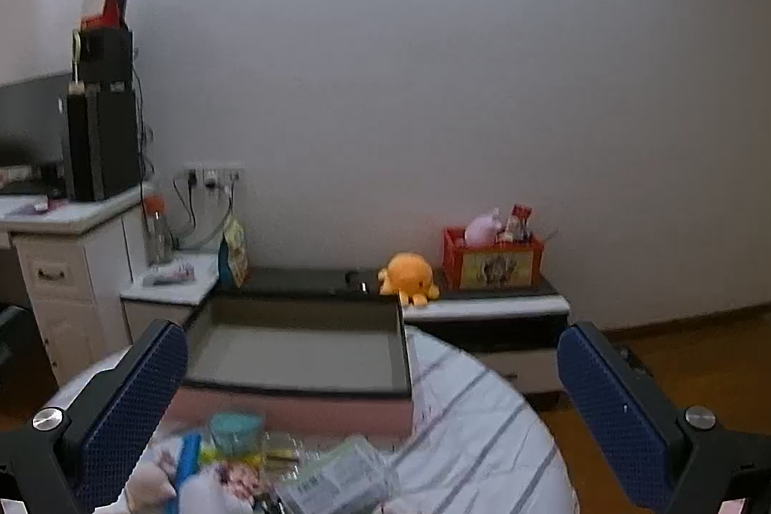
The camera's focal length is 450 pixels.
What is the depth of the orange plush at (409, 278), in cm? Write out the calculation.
Physical span ≈ 17.6 cm
Opposite edges: (379, 281), (434, 277)
Apparent span = √((434 - 379)² + (281 - 277)²) = 55 px
Distance = focal length · physical span / apparent span = 450 · 17.6 / 55 = 144.0 cm
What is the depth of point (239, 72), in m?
1.50
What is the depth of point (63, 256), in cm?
108.0
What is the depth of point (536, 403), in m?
1.35
